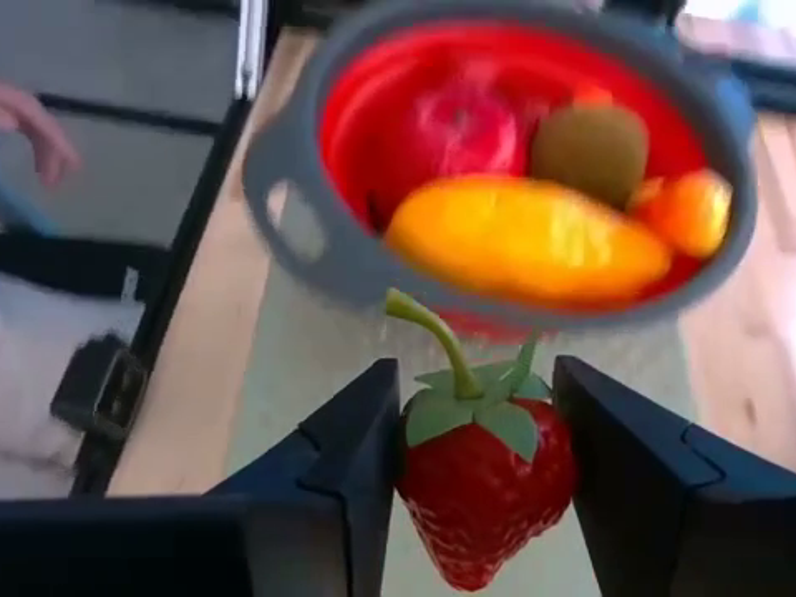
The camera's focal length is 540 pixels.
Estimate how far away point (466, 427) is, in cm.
8.8
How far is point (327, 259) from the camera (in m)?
0.180
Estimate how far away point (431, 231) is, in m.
0.189
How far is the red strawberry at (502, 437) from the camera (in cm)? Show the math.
Actual size ≈ 2.7 cm
Endpoints: (404, 442), (568, 434)
Size in pixels = √((568 - 404)² + (442 - 434)²) = 164 px
Depth = focal length × actual size / size in pixels = 540 × 2.7 / 164 = 8.9 cm
